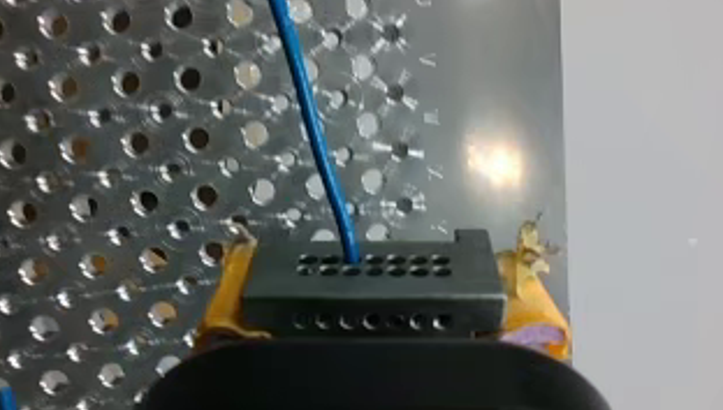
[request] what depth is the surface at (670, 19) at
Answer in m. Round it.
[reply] Its depth is about 0.27 m.
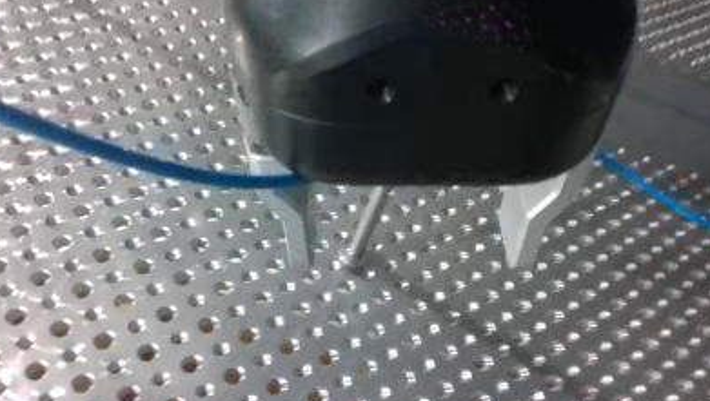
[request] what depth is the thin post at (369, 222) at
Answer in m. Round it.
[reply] Its depth is about 0.27 m.
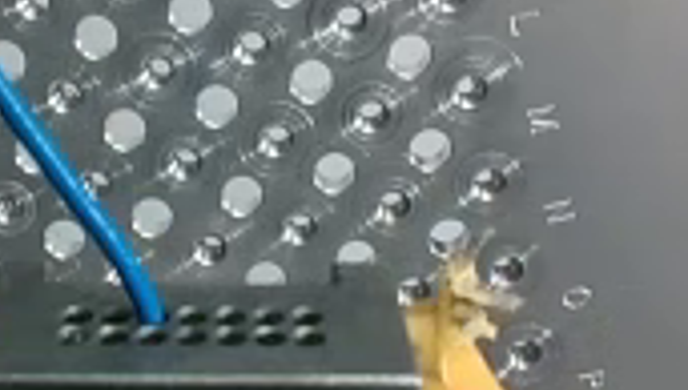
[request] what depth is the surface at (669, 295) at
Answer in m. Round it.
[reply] Its depth is about 0.27 m.
